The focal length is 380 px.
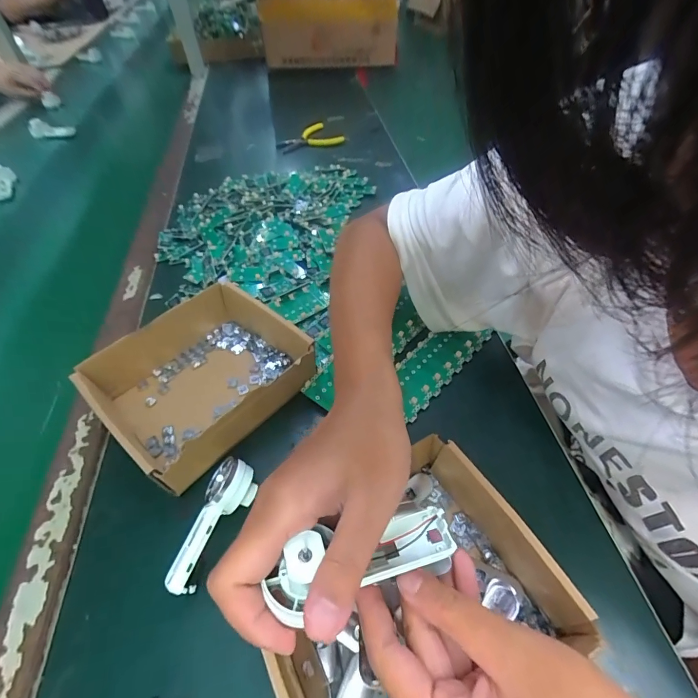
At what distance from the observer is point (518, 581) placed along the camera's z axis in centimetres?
26.1

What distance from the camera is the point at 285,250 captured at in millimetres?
500

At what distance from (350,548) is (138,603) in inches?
8.03

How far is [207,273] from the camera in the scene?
470 mm

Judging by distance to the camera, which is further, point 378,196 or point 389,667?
point 378,196

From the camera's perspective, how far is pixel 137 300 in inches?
17.92

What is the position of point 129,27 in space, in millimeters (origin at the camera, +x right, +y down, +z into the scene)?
(-736, -1078, 1266)

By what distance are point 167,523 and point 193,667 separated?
0.10 meters

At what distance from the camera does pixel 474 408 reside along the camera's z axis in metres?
0.40

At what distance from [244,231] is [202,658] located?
1.489ft

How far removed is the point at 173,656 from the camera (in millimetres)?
242

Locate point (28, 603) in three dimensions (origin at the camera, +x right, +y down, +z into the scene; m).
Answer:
(-0.224, 0.178, 0.264)

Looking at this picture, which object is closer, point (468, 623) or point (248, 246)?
point (468, 623)

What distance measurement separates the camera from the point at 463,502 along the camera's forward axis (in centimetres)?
29.0

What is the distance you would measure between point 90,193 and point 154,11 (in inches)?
38.34

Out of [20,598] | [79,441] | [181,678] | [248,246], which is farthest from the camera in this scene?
[248,246]

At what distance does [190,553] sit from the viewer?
0.26 m

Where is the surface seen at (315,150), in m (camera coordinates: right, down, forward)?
(-0.064, -0.373, 0.711)

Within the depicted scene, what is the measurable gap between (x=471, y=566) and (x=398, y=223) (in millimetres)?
264

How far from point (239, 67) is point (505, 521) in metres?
1.20

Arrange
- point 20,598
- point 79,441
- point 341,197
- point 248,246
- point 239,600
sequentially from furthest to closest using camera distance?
point 341,197 → point 248,246 → point 79,441 → point 20,598 → point 239,600

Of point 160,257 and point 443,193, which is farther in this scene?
point 160,257

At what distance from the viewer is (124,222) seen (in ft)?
3.87
